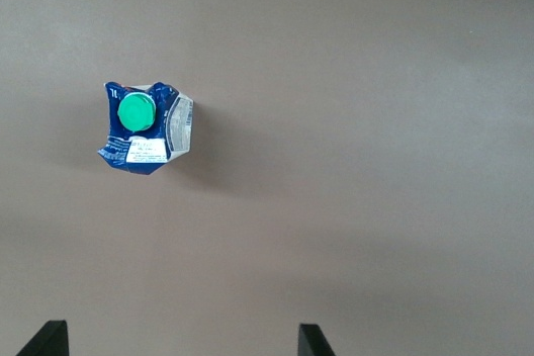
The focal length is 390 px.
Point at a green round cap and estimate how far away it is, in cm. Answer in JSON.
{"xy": [135, 110], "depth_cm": 33.7}
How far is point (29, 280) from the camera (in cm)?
58.3
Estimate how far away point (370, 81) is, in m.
0.514
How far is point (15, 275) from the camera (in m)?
0.583
